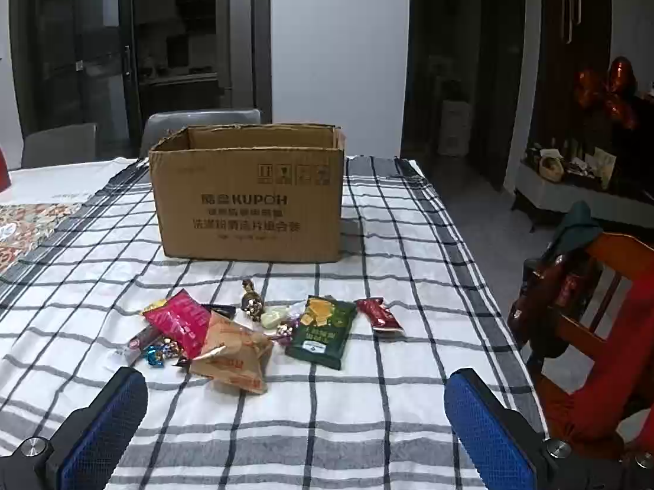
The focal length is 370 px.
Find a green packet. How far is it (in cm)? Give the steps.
Location: (319, 331)
Opposite edges: (299, 324), (348, 338)
Span in pixels = sqrt((348 - 299)^2 + (338 - 324)^2) = 51 px
Real span: about 4.9 cm
Depth = focal length * real span / span in pixels = 370 * 4.9 / 51 = 35.5 cm
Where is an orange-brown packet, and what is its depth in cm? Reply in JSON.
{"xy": [234, 351], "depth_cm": 29.2}
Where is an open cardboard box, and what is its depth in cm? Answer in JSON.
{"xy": [247, 193], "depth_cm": 41.1}
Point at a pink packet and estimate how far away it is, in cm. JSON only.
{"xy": [179, 322], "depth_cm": 32.2}
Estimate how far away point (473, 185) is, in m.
2.738
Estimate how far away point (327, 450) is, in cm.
24.8
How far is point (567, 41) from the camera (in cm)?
160.5
